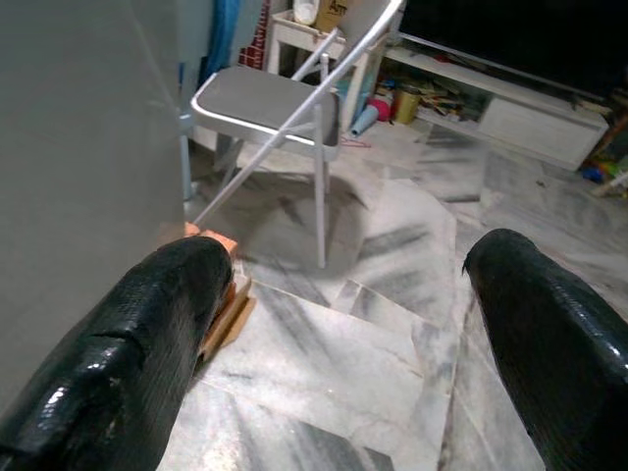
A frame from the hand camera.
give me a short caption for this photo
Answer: a gripper's view of a folding chair in a cluttered living space.
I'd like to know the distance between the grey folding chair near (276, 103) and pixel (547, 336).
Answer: 103.5 cm
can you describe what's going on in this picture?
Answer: it's an indoor room seen between two black gripper fingers, with a folding chair standing on a pale, grey-streaked floor. behind it there's a low white unit with a big dark screen above and lots of small colourful clutter on its shelf. a plain grey surface fills the left side, with some orange-brown pieces on the floor beside it.
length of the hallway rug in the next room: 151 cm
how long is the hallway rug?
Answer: 151 cm
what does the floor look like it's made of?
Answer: it looks like marble or marble-style tile.
